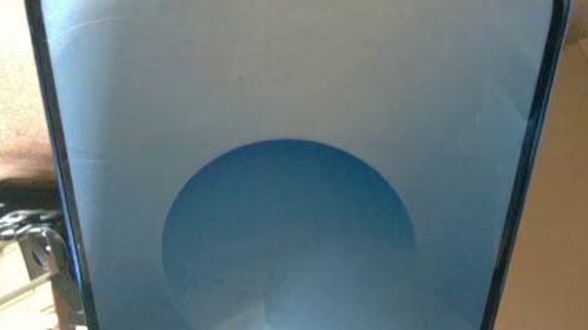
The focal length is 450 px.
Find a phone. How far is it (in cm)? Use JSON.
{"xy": [296, 102], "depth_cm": 6.6}
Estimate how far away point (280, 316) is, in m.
0.080
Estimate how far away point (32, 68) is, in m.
0.303
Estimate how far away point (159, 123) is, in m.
0.068
